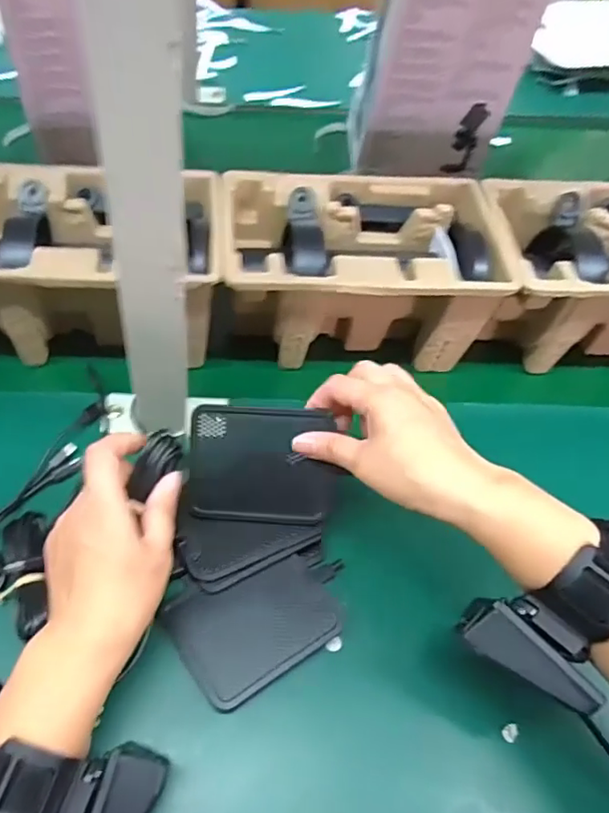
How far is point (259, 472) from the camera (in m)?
0.388
